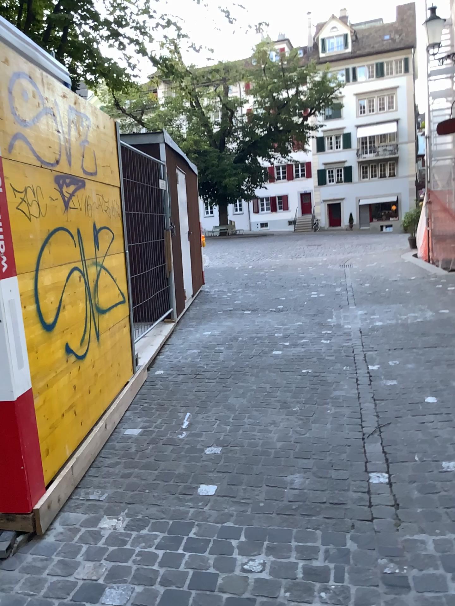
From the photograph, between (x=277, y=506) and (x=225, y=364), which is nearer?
(x=277, y=506)

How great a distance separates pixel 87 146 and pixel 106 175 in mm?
349

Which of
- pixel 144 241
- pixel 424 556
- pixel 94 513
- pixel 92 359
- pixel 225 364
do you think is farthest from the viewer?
pixel 144 241

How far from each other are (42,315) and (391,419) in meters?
2.21

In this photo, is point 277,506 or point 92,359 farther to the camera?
point 92,359

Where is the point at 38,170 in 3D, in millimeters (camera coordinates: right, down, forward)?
(-925, -618, 2467)

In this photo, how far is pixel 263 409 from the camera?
11.5ft

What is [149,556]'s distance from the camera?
1.99 m

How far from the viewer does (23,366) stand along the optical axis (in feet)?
7.02

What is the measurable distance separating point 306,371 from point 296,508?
1920mm

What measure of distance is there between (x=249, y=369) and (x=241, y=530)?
7.23ft

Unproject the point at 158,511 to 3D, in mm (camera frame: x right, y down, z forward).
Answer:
(-318, 1010, 2361)

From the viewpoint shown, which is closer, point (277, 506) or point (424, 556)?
point (424, 556)

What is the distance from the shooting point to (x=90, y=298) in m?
3.09

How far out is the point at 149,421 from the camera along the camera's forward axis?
3.42 metres

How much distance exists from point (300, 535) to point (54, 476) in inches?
46.4

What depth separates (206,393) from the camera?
3.88m

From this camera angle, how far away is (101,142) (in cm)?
344

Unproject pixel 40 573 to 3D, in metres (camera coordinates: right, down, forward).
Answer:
(-0.71, 1.05, 1.91)

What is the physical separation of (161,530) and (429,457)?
1.47 metres

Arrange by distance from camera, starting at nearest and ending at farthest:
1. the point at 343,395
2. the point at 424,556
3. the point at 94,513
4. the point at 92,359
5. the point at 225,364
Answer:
the point at 424,556 < the point at 94,513 < the point at 92,359 < the point at 343,395 < the point at 225,364

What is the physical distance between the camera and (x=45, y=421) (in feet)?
7.83

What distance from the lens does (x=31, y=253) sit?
229 centimetres
